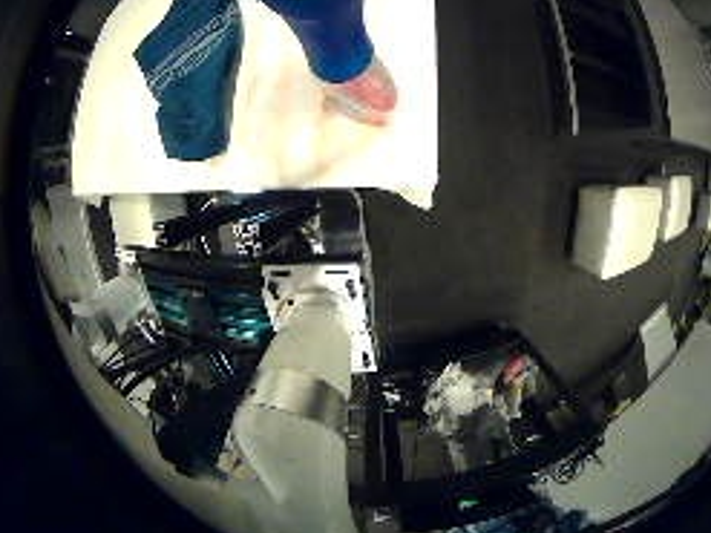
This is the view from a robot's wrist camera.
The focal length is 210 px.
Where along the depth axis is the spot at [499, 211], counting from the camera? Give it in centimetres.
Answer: 87.3
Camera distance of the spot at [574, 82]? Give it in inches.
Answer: 17.3
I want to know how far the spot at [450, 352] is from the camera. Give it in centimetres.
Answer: 121.4
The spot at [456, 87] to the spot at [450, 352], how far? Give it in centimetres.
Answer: 143.8
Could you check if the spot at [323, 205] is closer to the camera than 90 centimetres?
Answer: yep
